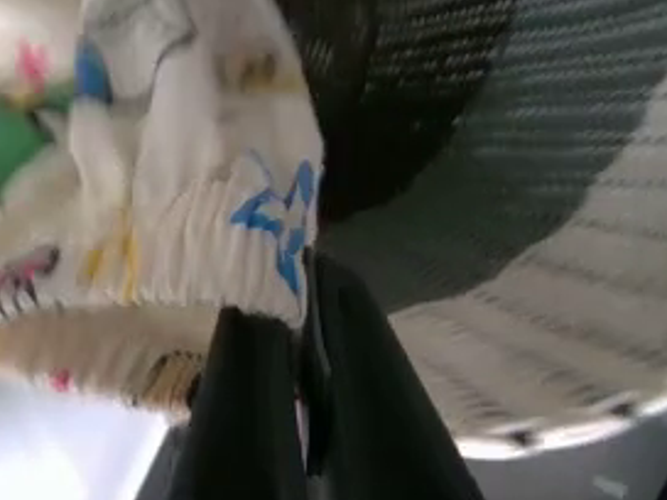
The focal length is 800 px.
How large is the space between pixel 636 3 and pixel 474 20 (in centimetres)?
13.5

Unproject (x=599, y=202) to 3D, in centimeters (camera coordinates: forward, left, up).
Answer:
(44.2, -13.8, 2.5)

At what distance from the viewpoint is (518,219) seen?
0.470 metres

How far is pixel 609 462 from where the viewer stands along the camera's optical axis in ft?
3.536

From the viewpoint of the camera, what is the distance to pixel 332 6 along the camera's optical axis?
697 mm

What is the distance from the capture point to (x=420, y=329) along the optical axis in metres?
0.375

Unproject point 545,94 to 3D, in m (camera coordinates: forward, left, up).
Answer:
(0.544, -0.134, 0.100)

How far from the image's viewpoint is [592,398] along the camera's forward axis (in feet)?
0.979

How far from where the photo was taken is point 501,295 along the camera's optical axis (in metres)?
0.402

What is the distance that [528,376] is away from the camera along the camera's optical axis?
31.8 cm

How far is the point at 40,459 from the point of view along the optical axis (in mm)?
650

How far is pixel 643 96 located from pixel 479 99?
0.431ft

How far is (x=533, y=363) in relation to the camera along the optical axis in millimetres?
329

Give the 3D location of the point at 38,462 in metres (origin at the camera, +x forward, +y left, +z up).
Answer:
(0.649, 0.256, -0.183)

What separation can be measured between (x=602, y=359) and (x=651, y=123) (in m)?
0.192
